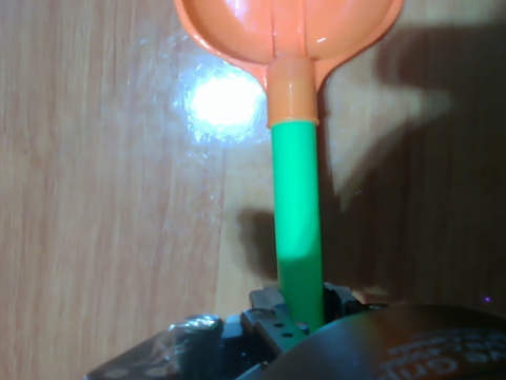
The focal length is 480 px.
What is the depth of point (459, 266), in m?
0.249
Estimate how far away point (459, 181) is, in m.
0.240
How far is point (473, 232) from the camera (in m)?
0.244
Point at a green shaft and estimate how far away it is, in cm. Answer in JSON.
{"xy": [295, 144], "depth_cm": 18.4}
